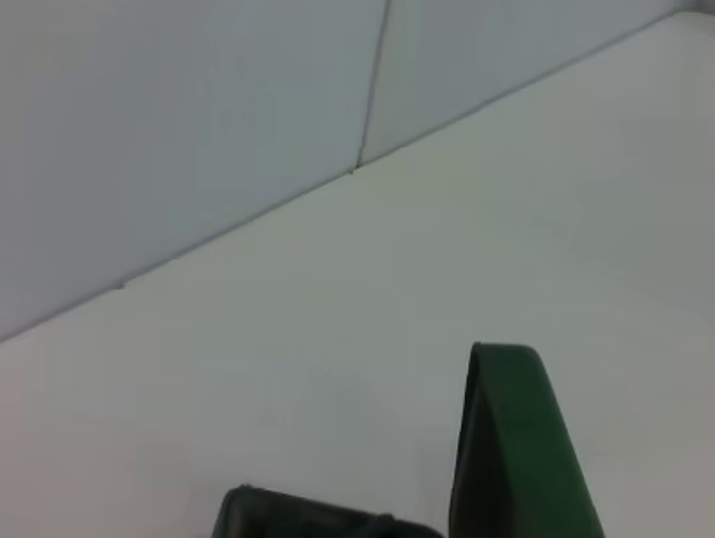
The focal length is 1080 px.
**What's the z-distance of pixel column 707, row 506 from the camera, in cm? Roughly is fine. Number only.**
34

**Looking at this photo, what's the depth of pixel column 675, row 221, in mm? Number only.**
486

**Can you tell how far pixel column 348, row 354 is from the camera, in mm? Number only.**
372

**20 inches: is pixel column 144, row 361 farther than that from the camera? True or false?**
False

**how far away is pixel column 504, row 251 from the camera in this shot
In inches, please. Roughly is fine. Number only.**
17

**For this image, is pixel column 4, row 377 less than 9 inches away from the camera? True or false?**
False

